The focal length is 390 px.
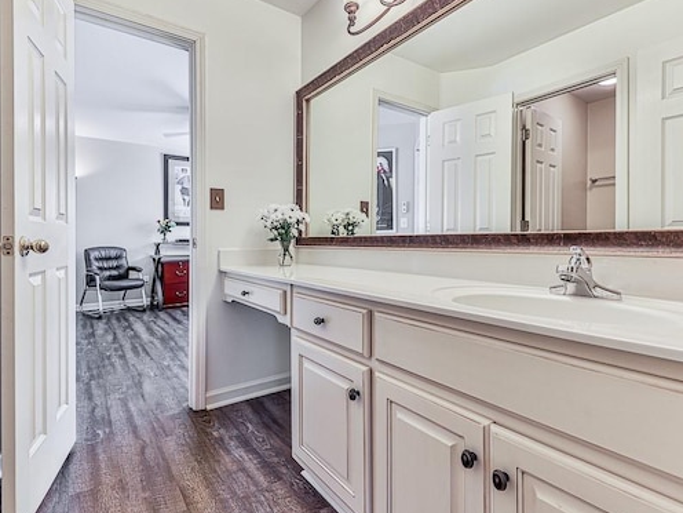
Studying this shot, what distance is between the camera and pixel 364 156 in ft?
6.48

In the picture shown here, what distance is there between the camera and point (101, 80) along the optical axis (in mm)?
3409

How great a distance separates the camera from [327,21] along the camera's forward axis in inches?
84.9

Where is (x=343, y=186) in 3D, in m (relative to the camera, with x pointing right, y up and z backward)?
(0.01, 0.38, -2.11)

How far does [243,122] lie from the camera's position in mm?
2168

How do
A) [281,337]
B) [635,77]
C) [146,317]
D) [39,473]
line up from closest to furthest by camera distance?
[635,77], [39,473], [281,337], [146,317]

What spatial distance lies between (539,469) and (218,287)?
69.0 inches

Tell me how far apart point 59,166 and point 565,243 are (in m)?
1.80

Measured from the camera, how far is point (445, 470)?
0.88m

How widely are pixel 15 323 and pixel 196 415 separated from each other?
1.13m

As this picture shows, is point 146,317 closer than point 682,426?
No

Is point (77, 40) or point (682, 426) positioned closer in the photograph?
point (682, 426)

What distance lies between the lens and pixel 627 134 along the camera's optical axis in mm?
1059

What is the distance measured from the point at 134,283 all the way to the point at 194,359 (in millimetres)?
3084

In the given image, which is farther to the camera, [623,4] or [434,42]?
[434,42]

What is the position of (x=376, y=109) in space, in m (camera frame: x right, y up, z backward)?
(0.17, 0.71, -1.88)

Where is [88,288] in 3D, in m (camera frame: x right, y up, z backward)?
(-3.10, -0.39, -4.74)

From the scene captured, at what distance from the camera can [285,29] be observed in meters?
2.33

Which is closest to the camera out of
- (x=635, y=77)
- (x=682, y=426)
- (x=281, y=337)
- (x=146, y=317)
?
(x=682, y=426)

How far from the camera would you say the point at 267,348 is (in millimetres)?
2325

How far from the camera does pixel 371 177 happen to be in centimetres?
192

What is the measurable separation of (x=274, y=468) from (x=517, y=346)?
1217 millimetres

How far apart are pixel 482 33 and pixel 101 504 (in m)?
2.09
